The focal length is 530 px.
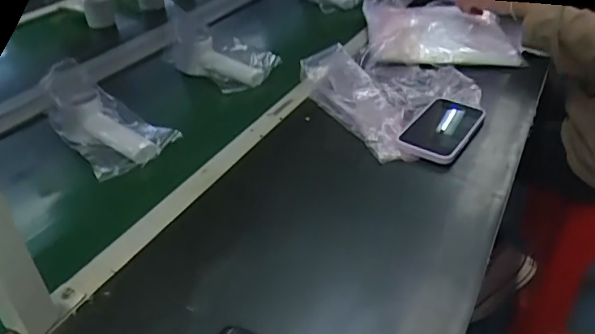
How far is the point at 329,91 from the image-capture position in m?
0.781

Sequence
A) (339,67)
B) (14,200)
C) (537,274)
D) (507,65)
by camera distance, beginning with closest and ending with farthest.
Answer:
1. (14,200)
2. (339,67)
3. (507,65)
4. (537,274)

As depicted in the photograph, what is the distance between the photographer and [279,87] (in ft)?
2.723

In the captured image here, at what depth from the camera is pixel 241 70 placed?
0.870m

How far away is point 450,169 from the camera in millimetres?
620

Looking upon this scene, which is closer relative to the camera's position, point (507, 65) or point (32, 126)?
point (32, 126)

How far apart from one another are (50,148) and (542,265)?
1.031 m

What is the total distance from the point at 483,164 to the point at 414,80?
0.769 feet

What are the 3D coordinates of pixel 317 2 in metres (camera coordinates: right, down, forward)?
(0.047, -0.388, 1.243)

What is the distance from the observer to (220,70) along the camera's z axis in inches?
34.70

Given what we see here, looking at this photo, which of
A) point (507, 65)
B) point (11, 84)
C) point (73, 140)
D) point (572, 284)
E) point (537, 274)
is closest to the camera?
point (73, 140)

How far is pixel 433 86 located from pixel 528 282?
0.634m

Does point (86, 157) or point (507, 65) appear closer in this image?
point (86, 157)

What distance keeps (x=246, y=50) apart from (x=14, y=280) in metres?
0.572

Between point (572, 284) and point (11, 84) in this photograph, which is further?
point (11, 84)

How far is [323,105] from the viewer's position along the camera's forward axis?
2.504 feet

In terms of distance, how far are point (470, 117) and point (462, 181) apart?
0.128 metres

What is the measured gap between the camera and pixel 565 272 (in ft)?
3.336

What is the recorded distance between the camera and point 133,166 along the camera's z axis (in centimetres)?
65.4

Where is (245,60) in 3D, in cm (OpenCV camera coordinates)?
(-8.7, -17.8, 87.8)

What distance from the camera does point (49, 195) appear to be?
2.040 feet

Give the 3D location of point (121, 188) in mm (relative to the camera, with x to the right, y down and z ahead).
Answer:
(-221, 27, 658)

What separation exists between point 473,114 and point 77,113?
0.526 meters
